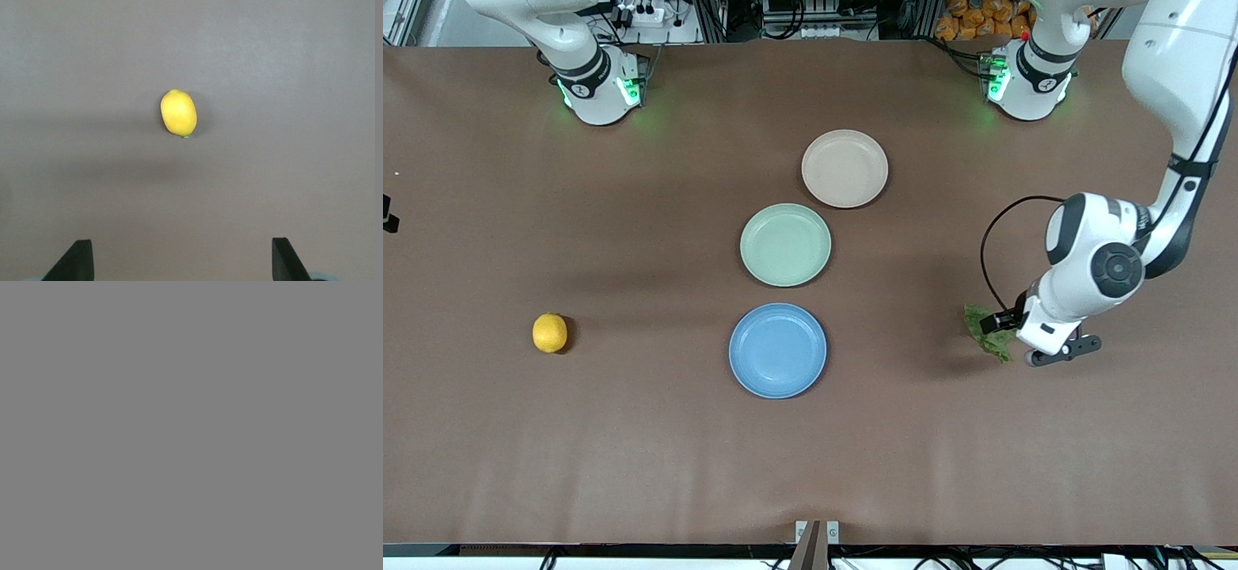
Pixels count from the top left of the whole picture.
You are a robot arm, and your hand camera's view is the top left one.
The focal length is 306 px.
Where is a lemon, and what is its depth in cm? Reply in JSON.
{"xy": [179, 113], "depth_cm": 53.4}
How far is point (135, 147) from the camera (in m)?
0.60
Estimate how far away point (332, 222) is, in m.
0.62
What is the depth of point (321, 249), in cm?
63.1
